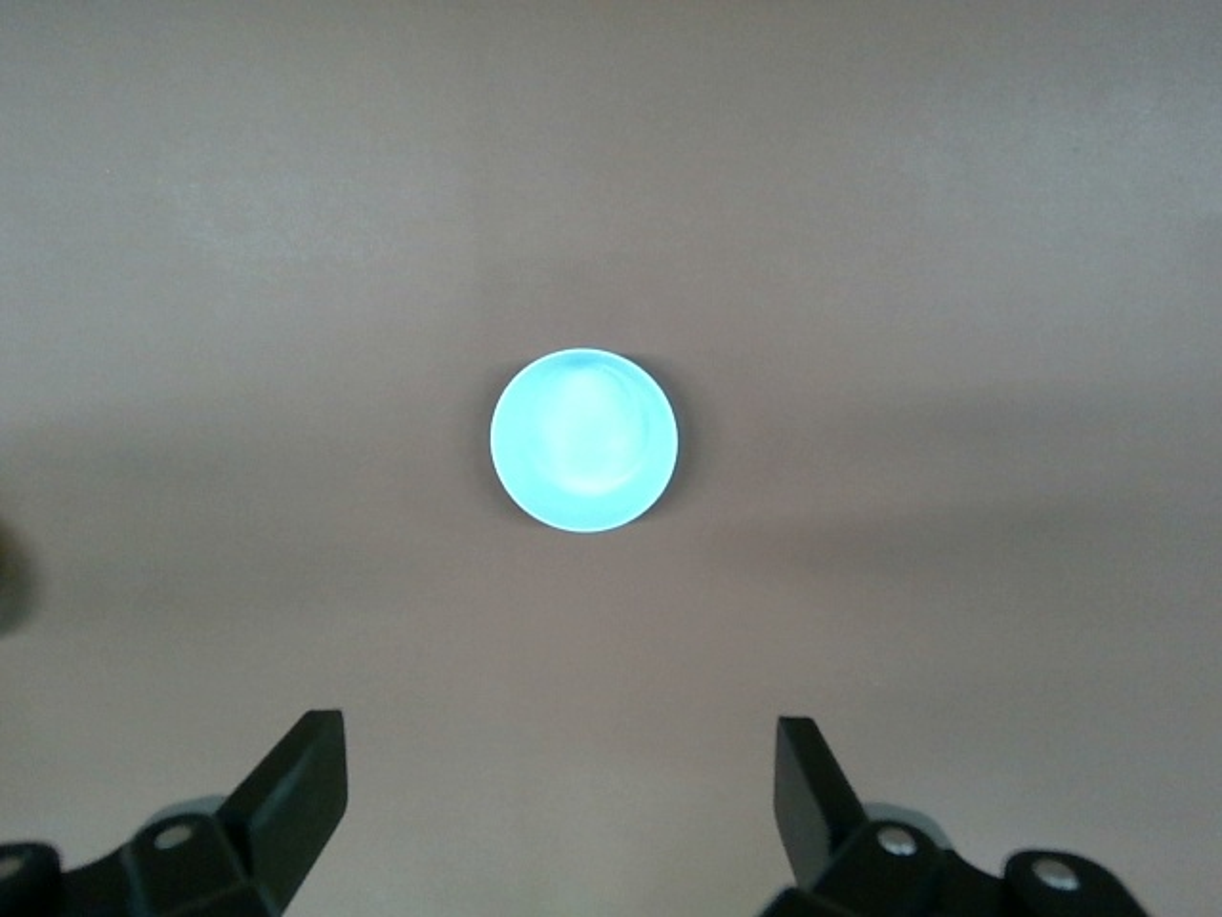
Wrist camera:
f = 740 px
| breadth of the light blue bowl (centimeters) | 12.3 |
